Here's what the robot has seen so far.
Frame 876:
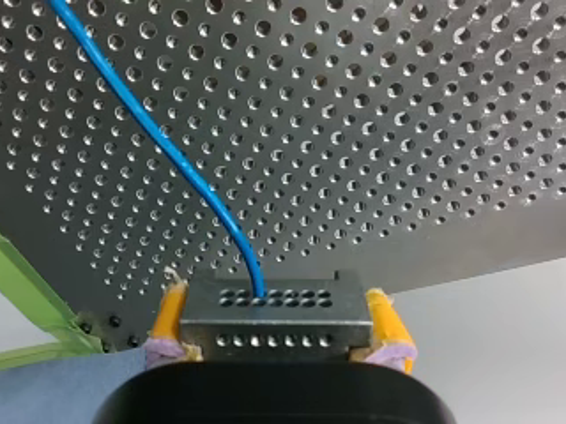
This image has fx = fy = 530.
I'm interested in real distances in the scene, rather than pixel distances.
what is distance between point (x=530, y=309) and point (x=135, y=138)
0.347 metres
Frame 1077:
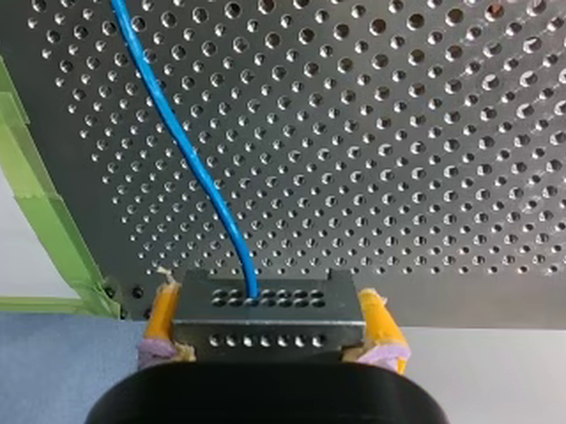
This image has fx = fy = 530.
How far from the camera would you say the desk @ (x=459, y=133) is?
0.334 metres
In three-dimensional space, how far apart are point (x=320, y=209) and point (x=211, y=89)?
0.116 metres
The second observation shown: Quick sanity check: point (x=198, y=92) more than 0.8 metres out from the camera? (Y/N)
N
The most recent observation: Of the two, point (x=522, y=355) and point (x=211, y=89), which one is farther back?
Point (x=522, y=355)
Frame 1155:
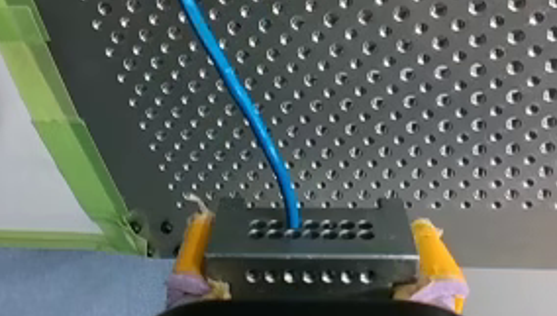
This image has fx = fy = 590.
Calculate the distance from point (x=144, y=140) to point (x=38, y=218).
0.173 metres
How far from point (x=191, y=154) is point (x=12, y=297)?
0.382 metres
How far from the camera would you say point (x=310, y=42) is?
0.350 metres
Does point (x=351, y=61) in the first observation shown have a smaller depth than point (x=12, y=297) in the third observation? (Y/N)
Y
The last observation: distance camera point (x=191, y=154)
0.435 metres
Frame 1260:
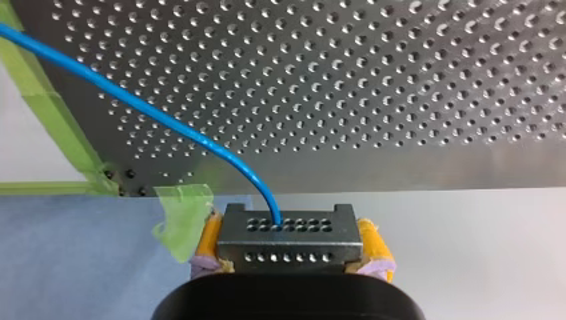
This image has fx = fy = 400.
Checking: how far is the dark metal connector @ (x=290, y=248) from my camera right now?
0.115 metres
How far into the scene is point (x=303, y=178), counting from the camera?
0.434 metres
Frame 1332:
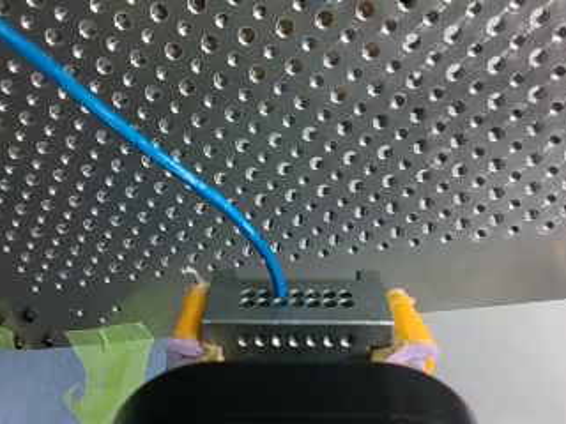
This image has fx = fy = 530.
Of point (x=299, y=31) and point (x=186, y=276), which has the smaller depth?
Point (x=299, y=31)
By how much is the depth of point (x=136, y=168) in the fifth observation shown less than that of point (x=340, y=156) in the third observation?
0.075 metres
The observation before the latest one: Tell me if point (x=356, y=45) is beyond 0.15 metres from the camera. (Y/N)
Y
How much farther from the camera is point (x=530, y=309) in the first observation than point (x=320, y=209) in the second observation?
0.064 metres
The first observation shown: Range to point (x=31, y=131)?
0.335 metres
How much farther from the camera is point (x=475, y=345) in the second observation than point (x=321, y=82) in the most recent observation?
0.174 metres
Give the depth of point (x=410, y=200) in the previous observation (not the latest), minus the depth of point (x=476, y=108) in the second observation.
0.138 metres
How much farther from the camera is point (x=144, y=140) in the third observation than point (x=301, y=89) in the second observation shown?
0.104 metres
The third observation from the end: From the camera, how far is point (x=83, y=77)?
0.411 metres
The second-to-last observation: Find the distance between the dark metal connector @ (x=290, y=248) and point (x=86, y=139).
0.396 metres
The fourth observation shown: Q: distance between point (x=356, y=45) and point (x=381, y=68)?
0.029 metres
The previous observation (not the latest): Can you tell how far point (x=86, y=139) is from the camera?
0.441 metres
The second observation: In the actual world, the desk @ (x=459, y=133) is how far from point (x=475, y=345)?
0.213 metres
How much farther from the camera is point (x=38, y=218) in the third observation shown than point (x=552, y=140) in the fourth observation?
0.190 metres
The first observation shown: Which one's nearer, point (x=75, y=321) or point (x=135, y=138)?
Point (x=135, y=138)
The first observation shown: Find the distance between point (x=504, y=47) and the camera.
0.300 metres
